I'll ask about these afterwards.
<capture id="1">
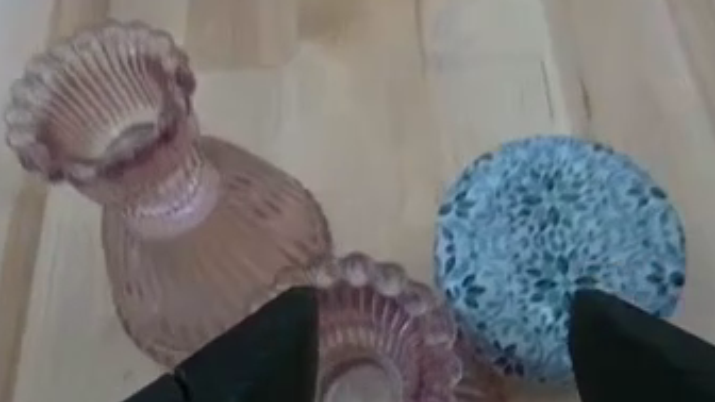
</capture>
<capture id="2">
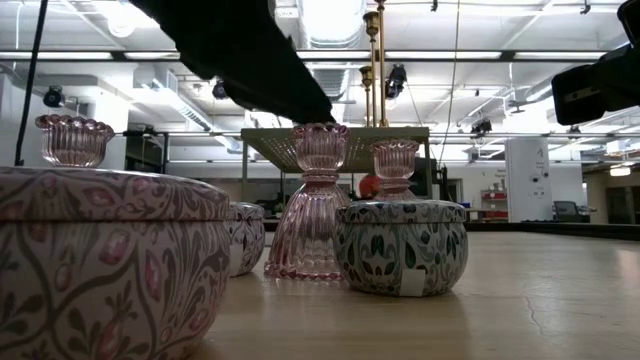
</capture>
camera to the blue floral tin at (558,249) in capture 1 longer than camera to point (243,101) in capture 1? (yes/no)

no

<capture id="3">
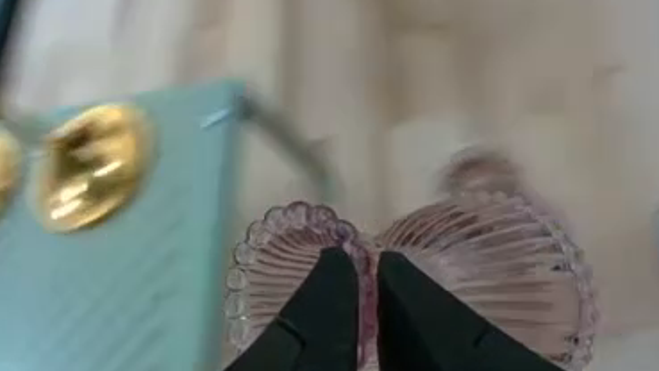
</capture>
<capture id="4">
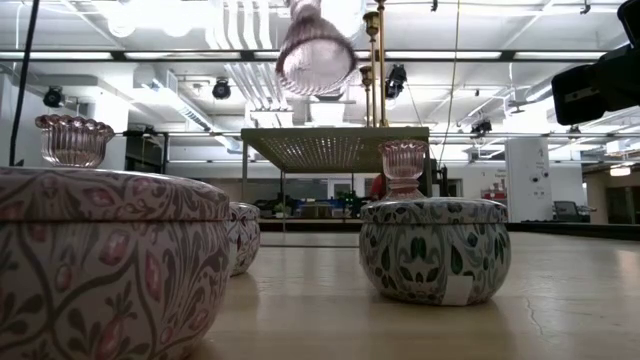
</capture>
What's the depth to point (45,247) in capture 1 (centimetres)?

Its depth is about 23.0cm.

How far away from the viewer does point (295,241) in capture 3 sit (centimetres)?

That's 12.6cm.

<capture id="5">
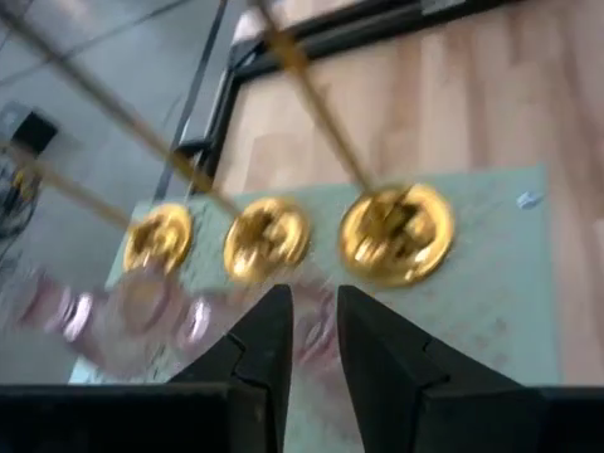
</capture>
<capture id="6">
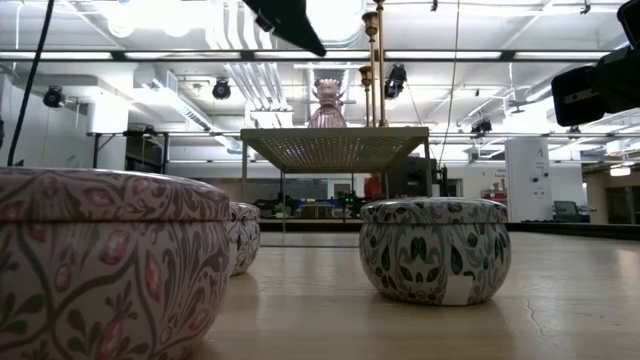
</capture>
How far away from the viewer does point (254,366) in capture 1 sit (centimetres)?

The depth is 7.7cm.

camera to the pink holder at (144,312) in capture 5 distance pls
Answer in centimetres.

It's roughly 18.0cm from the lens.

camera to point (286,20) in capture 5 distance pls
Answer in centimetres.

Point (286,20) in capture 5 sits about 63.7cm away.

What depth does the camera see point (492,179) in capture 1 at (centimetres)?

17.9cm from the camera.

